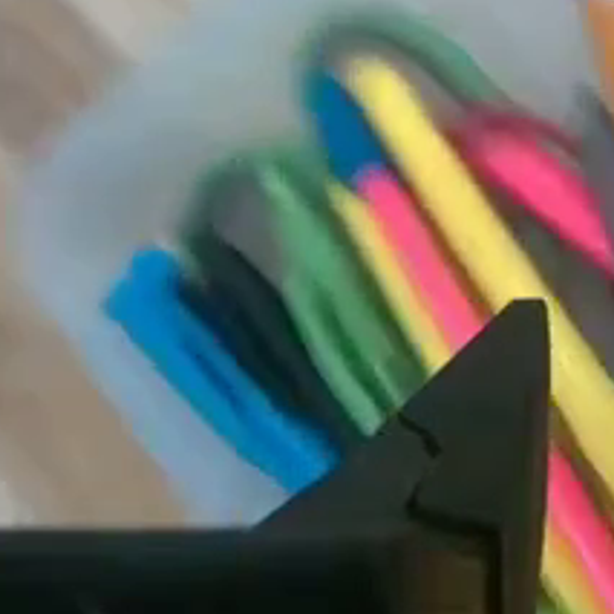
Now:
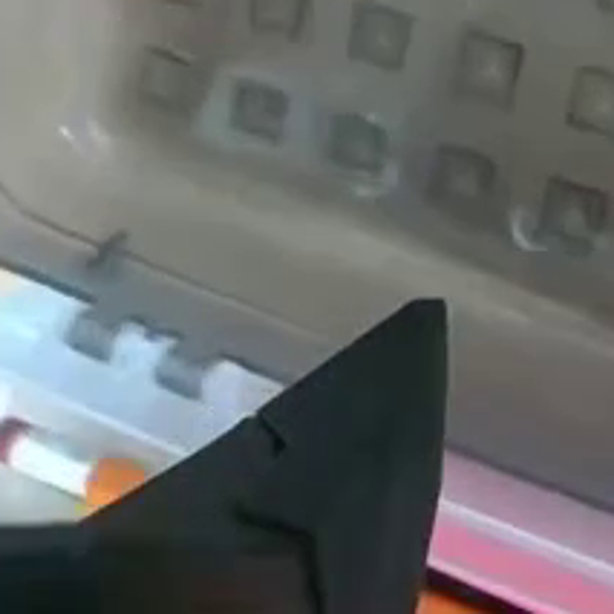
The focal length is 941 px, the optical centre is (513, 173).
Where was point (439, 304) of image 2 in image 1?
on the gripper
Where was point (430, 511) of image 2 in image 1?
on the gripper
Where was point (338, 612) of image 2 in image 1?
on the gripper
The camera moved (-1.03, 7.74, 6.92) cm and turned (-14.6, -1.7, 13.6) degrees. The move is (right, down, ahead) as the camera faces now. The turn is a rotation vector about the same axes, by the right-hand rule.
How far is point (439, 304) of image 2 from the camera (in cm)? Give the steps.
In image 1: it moves with the camera, so can't triangulate
Depth by eye ~ 10.6 cm
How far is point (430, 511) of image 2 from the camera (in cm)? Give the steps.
In image 1: it moves with the camera, so can't triangulate
Depth by eye ~ 9.5 cm
